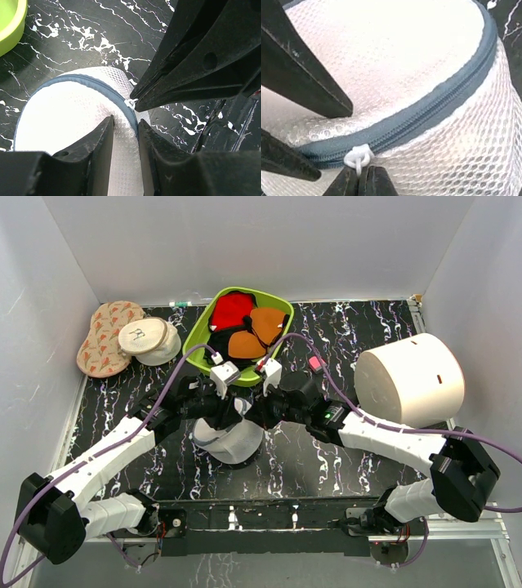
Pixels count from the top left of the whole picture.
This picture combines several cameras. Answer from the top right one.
Which of these two is further from the camera: point (x=461, y=5), point (x=339, y=100)?
Answer:
Point (x=461, y=5).
Relative to the camera, is point (x=285, y=59) nearer than point (x=443, y=176)? Yes or no?
Answer:
Yes.
Distance of the grey zipper at (x=425, y=99) from the lens?
Answer:
Approx. 0.151m.
Say the depth of point (x=286, y=0).
Answer:
Approx. 0.362m.
Give me the depth of point (x=449, y=32).
Answer:
Approx. 0.179m.
